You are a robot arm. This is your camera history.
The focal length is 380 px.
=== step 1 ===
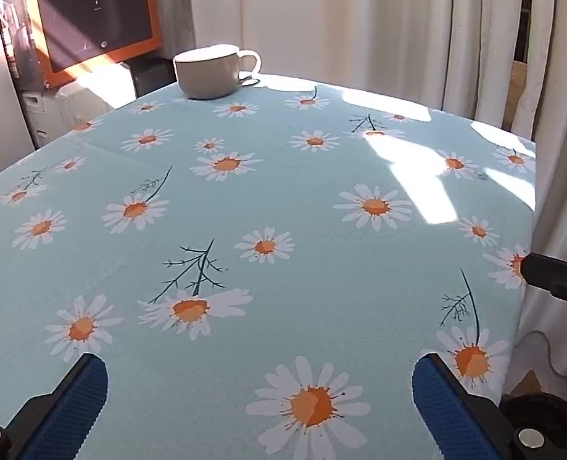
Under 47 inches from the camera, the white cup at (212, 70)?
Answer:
yes
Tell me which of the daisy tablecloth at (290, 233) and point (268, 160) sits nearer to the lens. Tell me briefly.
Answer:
Closer: the daisy tablecloth at (290, 233)
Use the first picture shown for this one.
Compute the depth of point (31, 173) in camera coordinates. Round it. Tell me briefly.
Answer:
Depth: 16 inches.
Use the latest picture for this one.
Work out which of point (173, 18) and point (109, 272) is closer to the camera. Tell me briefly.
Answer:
Looks like point (109, 272).
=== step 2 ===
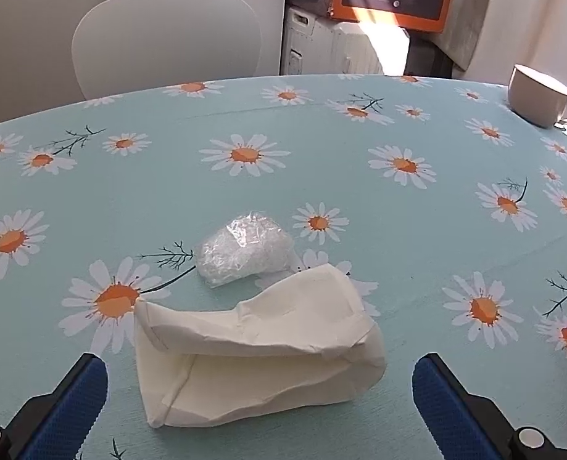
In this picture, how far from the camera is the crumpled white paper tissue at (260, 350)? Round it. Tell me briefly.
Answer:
About 5 inches.
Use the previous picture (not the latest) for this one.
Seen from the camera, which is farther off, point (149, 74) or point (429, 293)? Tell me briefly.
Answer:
Point (149, 74), it's more distant.
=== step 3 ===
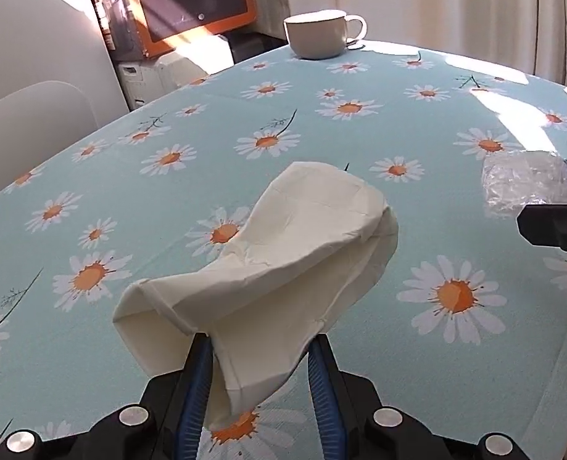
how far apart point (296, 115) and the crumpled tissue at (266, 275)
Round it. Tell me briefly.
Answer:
That's roughly 13 inches.
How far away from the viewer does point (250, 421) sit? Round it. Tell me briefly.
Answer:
The camera is 6 inches from point (250, 421).
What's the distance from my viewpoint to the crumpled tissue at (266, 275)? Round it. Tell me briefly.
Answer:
About 4 inches.
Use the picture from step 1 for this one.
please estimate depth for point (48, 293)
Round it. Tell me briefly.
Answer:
Roughly 10 inches.
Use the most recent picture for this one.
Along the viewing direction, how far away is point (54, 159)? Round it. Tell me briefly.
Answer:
Around 18 inches.
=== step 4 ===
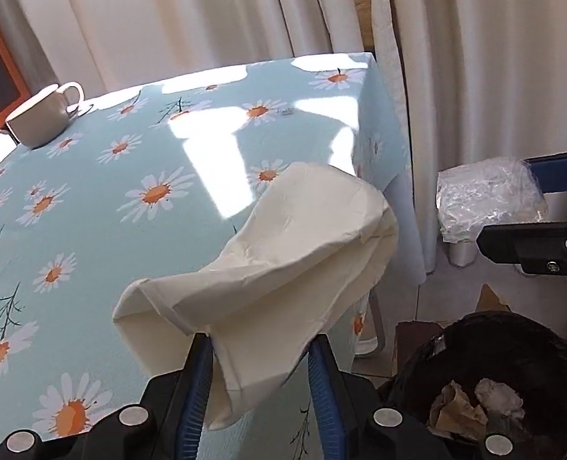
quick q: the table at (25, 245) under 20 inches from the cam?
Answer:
yes
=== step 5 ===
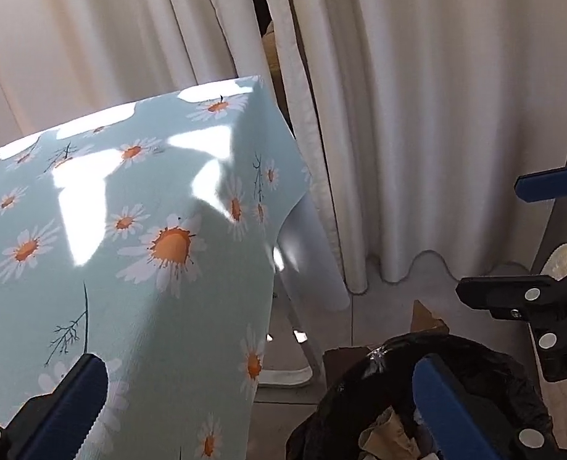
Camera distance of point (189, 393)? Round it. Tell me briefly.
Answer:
It's about 8 inches away.
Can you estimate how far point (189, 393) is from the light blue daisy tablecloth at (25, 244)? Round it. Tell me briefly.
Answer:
Close to 7 inches.
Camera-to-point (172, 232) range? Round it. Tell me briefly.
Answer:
Point (172, 232) sits about 9 inches away.
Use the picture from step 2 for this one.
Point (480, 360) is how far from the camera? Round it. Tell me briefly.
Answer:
7 inches or so.
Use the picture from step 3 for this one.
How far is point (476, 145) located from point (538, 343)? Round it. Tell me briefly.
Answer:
Looks like 8 inches.
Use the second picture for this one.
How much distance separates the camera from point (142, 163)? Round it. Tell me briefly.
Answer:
It's 11 inches away.
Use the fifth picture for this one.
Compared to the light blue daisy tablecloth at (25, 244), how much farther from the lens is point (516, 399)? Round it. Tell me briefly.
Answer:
I'd say 2 inches.
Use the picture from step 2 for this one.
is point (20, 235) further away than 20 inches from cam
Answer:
no
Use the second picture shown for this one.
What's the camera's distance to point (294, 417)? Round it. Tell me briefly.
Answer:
6 inches, roughly.
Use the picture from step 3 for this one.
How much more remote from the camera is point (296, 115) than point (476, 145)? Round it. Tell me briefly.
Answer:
4 inches more distance.
